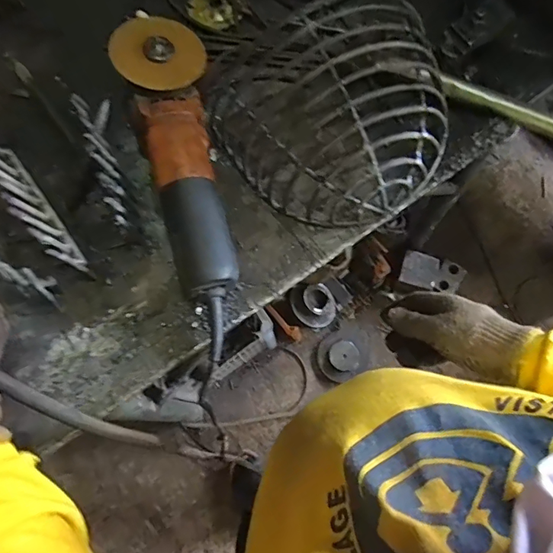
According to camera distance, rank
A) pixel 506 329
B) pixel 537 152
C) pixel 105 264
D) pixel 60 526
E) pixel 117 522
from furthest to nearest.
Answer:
pixel 537 152 > pixel 117 522 > pixel 105 264 > pixel 506 329 > pixel 60 526

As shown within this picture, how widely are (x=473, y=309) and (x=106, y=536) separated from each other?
1.21 meters

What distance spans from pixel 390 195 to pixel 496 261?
3.488 ft

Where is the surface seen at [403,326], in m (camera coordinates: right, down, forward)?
(0.133, 0.052, 0.473)

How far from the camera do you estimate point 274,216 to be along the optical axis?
1.621 ft

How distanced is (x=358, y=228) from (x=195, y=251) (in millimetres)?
176

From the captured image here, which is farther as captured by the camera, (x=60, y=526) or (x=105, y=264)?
(x=105, y=264)

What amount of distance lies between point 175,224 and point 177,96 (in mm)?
133

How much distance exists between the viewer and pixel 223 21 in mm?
560

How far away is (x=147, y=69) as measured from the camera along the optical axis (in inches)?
17.31

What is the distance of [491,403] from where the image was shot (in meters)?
0.30

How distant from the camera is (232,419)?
1280mm

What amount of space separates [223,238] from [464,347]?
25.4 cm

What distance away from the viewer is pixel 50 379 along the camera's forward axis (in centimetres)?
43.9

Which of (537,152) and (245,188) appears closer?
(245,188)

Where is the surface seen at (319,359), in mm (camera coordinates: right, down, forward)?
(124, 241, 1313)

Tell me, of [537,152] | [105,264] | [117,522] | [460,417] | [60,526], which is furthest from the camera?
[537,152]

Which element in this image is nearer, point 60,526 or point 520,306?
point 60,526

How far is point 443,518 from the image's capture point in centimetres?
22.9

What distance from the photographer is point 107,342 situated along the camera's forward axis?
453 millimetres

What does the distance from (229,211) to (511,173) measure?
1270 mm

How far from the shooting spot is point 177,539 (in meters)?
1.21

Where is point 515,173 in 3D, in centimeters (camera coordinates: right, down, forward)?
(76.8, -33.1, 143.7)
